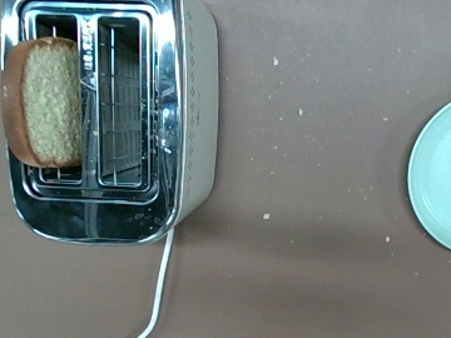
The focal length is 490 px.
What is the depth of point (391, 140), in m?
0.58
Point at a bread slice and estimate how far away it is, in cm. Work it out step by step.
Location: (41, 115)
Endpoints: (41, 38), (41, 167)
Size in the image = 167 - 38 = 129 px
Real size ≈ 10.1 cm
Distance = focal length × real size / size in the image = 490 × 10.1 / 129 = 38.4 cm
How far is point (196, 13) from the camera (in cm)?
45.1
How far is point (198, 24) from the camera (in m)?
0.45
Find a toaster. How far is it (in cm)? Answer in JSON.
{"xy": [145, 34], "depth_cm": 38.8}
